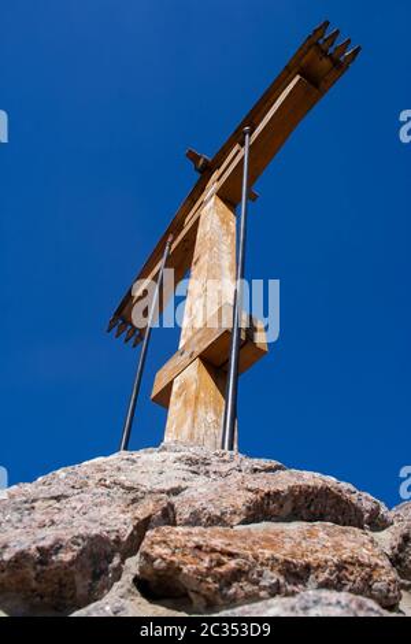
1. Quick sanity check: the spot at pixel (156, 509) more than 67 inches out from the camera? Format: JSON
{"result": true}
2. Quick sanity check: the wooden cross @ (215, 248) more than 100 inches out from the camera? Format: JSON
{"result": true}
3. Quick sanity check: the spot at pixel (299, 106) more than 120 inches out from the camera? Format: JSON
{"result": true}
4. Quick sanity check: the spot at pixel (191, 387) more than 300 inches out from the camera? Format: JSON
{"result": false}
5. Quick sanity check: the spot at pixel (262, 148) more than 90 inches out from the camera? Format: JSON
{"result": true}
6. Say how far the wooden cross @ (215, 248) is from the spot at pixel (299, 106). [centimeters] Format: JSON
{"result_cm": 130.9}
